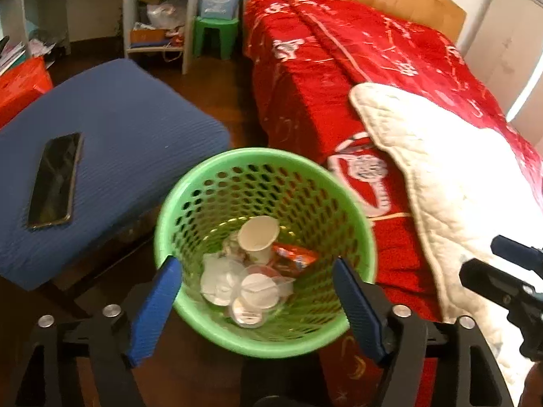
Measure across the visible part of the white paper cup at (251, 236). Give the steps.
Real span ~ 6.2 cm
Edge pixels: (238, 232), (272, 242)
Span in the image = sqrt((272 - 238)**2 + (242 - 232)**2) = 35 px
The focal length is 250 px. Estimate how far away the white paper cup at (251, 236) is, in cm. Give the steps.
Depth = focal length * real span / span in the image = 250 * 6.2 / 35 = 44.3 cm
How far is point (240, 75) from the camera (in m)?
1.33
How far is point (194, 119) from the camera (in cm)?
39.5
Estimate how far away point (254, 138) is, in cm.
103.3
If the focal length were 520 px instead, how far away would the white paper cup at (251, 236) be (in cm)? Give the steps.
Depth = focal length * real span / span in the image = 520 * 6.2 / 35 = 92.1 cm
